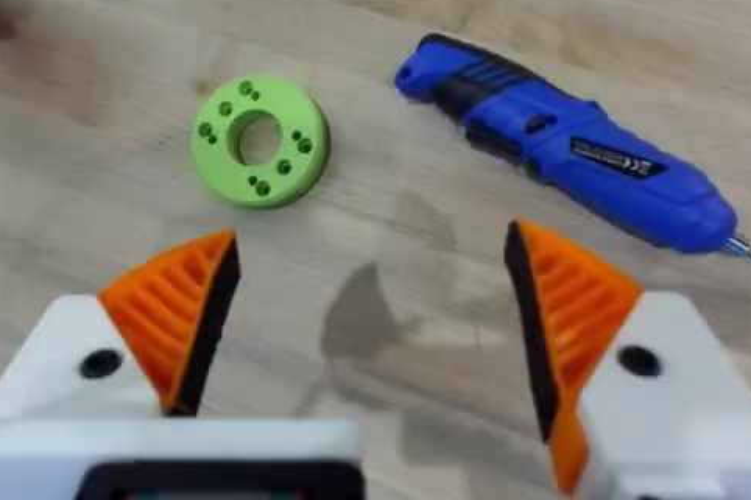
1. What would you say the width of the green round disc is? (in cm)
Roughly 9.1 cm.
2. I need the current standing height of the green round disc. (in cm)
Roughly 2.0 cm.
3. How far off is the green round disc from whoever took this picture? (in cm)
Roughly 36.3 cm.
